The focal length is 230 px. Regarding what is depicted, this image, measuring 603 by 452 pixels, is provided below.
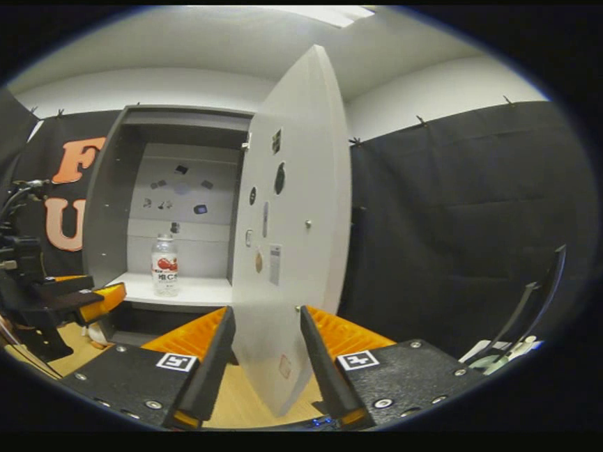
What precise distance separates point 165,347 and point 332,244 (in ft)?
0.406

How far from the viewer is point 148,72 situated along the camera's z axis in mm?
930

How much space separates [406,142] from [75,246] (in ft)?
5.744

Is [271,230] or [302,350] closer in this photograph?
[302,350]

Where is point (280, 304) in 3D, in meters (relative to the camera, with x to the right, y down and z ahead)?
(-0.020, 0.095, 0.222)

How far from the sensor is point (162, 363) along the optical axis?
54mm

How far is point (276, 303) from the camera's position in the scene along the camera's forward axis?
231mm

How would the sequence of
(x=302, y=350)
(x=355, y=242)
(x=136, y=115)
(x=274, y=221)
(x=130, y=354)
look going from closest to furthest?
(x=130, y=354)
(x=302, y=350)
(x=274, y=221)
(x=136, y=115)
(x=355, y=242)

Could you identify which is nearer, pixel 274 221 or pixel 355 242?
pixel 274 221

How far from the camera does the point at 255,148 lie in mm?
426

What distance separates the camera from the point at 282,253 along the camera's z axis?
0.231 meters

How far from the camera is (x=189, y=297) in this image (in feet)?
1.660

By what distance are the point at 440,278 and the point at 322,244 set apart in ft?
3.022

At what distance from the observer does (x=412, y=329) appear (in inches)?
33.47

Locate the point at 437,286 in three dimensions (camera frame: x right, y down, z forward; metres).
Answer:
(0.614, 0.297, 0.817)

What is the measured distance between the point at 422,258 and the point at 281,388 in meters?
0.927

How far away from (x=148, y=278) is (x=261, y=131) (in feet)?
2.052

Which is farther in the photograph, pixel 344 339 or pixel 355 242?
pixel 355 242

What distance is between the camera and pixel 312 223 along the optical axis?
0.593 feet

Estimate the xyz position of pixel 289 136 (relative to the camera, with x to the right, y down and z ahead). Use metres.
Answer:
(-0.011, -0.124, 0.250)

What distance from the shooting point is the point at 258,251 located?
1.037 ft

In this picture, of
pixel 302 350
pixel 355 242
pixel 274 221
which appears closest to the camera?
pixel 302 350

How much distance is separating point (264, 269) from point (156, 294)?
15.29 inches
